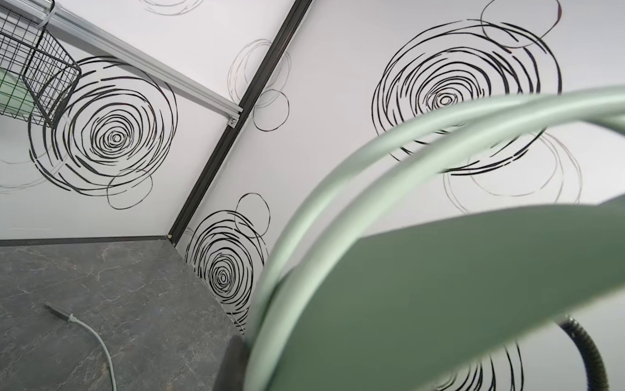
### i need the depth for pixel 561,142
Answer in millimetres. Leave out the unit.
641

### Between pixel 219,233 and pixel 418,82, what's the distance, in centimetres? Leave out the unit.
63.3

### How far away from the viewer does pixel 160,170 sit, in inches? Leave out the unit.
30.8

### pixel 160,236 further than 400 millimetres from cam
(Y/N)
Y

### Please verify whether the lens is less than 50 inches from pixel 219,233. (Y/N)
Y

